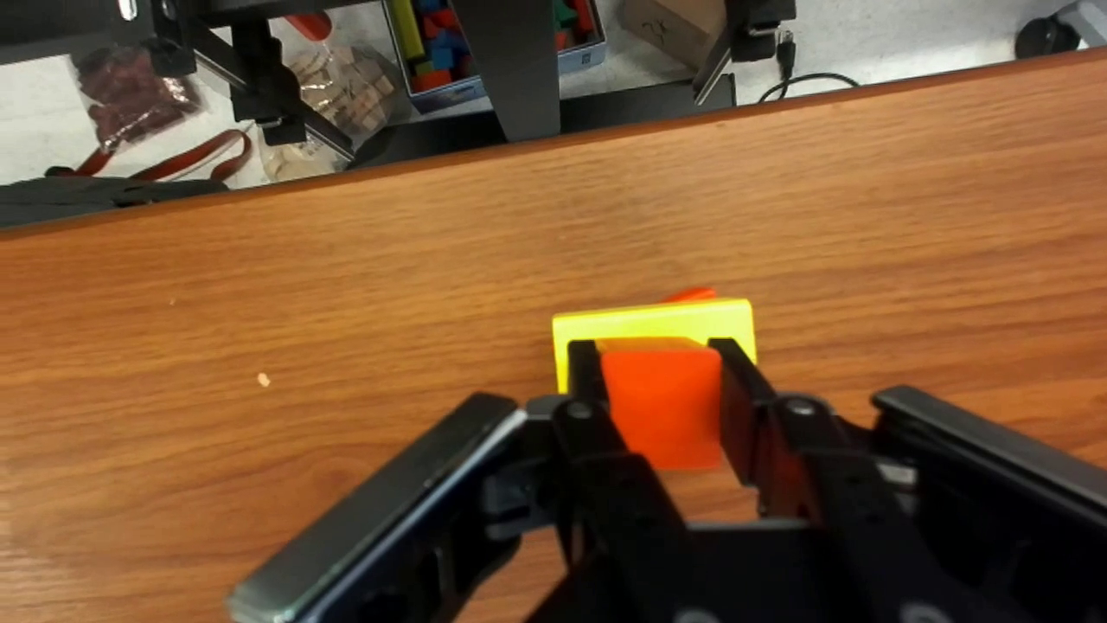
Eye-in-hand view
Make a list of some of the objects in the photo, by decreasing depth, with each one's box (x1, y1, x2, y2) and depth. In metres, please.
1. cardboard box: [382, 1, 607, 113], 0.972 m
2. brown strap: [60, 130, 252, 182], 0.965 m
3. box of colorful blocks: [383, 0, 606, 113], 0.949 m
4. yellow block: [553, 299, 757, 393], 0.187 m

